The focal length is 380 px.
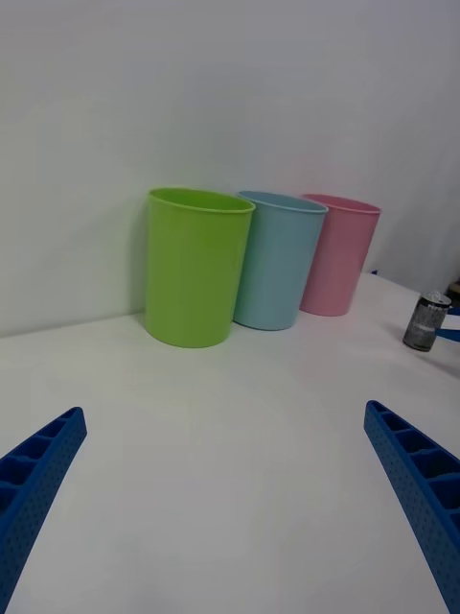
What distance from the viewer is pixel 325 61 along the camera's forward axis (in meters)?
0.645

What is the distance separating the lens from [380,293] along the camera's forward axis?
0.923m

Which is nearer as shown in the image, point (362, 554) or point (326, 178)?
point (362, 554)

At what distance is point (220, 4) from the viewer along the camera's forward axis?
51.0 cm

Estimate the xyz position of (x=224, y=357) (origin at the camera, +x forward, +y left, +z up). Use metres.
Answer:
(0.563, 0.006, -0.072)

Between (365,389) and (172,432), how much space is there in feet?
0.949

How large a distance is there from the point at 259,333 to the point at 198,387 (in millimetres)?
193

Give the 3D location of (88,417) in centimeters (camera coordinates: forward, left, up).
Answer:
(41.4, 15.4, -12.0)

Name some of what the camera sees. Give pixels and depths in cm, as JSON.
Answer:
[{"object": "can", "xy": [424, 321], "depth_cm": 64.8}]

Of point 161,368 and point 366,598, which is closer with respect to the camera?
point 366,598

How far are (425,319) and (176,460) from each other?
0.490 meters

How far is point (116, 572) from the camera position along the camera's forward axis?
0.922 ft

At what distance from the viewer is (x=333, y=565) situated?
30.9 centimetres

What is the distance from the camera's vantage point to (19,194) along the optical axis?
473 millimetres

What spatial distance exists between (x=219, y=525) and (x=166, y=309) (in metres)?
0.303

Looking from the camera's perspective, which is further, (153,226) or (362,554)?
(153,226)

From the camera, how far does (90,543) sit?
0.297 m

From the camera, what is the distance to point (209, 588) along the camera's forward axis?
27.9 centimetres
